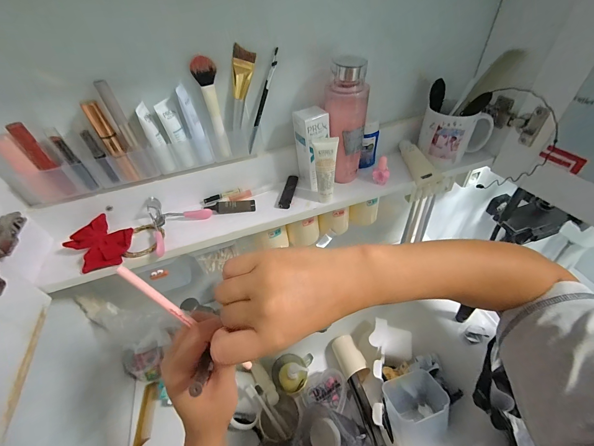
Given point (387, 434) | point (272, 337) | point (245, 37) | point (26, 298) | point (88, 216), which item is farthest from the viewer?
point (387, 434)

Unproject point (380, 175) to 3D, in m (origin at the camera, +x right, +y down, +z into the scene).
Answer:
(0.140, -0.079, 0.440)

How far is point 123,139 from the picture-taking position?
0.354 m

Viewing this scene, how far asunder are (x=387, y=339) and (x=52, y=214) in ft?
2.322

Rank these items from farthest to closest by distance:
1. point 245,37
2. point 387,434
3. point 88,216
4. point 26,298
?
point 387,434 → point 88,216 → point 245,37 → point 26,298

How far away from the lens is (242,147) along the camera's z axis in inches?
16.20

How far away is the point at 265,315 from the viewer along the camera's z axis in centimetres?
17.4

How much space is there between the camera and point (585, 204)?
0.382 metres

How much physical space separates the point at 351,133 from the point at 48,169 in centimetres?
41.0

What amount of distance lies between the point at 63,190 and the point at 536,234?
1.059 m

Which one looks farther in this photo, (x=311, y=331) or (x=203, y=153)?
(x=203, y=153)

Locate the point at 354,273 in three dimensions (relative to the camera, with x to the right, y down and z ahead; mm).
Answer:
(45, 38, 204)

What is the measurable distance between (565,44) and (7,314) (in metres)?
0.779

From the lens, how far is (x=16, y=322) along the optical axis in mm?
310

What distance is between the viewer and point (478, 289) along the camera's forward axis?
0.223 m

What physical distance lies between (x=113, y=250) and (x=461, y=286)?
1.373 ft

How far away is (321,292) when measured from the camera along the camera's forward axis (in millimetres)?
191

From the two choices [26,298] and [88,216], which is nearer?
[26,298]

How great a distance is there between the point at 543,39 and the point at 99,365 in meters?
0.899

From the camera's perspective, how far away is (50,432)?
35.4 centimetres

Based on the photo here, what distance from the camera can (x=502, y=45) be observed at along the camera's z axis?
1.431 ft

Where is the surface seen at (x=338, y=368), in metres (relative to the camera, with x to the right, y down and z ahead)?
(0.106, 0.363, 0.672)

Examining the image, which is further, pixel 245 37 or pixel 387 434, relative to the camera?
pixel 387 434
